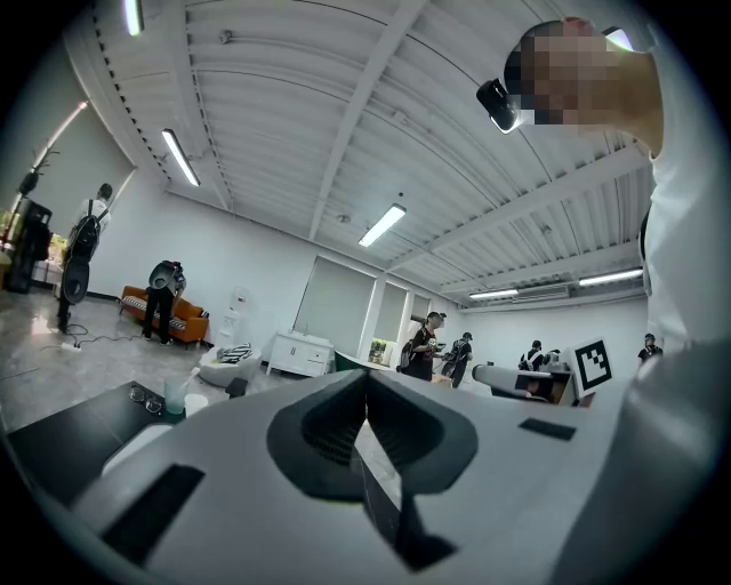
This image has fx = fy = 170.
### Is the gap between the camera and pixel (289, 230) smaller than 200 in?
Yes

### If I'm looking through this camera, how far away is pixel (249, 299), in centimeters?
287.1 cm

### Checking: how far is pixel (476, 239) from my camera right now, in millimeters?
2320 mm

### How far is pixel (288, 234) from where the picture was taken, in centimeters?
334.9 cm

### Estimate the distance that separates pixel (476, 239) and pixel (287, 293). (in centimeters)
349.6 cm

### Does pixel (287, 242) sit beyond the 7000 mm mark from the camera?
No

